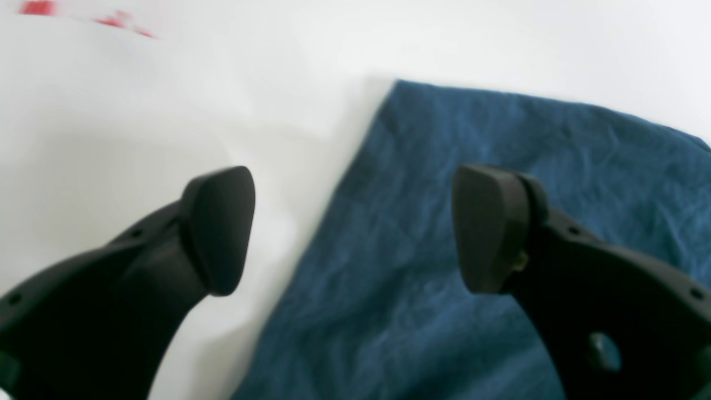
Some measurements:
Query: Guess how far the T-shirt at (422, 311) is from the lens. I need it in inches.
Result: 5.3 inches
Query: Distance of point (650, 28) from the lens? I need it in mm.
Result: 153 millimeters
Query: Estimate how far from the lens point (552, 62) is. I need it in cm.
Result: 14.9 centimeters
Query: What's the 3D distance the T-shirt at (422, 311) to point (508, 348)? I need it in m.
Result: 0.048 meters
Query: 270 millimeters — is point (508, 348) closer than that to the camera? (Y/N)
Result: Y
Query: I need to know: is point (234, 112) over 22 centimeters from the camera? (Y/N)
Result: N
